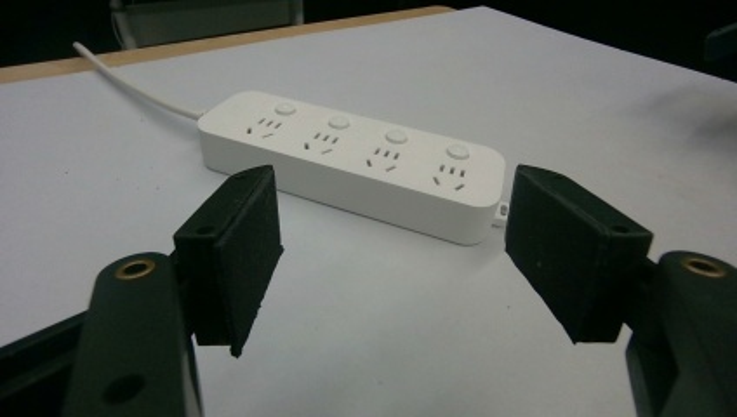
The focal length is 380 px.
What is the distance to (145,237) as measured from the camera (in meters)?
0.215

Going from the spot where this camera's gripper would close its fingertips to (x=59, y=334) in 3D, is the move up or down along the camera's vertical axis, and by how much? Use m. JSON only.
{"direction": "down", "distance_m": 0.020}

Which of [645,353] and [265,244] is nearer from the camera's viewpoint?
[645,353]

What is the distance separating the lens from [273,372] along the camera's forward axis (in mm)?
162

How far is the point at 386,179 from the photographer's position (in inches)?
8.69

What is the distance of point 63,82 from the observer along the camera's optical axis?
353mm

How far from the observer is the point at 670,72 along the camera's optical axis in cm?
50.6

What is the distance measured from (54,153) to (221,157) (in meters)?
0.128

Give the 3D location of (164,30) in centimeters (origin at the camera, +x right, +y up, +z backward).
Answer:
(-83.1, 72.6, -152.2)

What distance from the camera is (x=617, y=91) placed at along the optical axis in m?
0.441

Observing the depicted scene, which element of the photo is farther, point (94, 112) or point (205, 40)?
point (205, 40)

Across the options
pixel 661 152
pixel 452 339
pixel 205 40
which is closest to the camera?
pixel 452 339

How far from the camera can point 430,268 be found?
21.3 centimetres

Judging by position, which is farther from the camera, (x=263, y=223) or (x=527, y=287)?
(x=527, y=287)

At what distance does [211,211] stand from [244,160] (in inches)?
6.94

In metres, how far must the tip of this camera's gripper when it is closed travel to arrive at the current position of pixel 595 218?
0.050

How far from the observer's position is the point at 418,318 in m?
0.187

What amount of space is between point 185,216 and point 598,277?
0.727ft

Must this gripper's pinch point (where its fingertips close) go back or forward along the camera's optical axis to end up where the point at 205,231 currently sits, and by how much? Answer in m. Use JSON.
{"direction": "back", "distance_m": 0.036}

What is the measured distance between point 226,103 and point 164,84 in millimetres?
134

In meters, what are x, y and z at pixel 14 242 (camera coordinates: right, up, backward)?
(-0.194, -0.018, -0.205)

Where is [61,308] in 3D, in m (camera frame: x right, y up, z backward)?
(-0.145, -0.047, -0.177)

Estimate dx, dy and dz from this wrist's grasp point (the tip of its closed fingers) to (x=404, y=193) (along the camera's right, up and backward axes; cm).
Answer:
(1.1, 1.1, -10.8)

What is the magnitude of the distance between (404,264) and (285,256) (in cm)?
6.7

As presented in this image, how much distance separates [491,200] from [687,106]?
37.1 centimetres

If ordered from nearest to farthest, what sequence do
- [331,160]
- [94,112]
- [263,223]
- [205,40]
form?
[263,223]
[331,160]
[94,112]
[205,40]

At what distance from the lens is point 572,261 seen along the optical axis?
3.26 inches
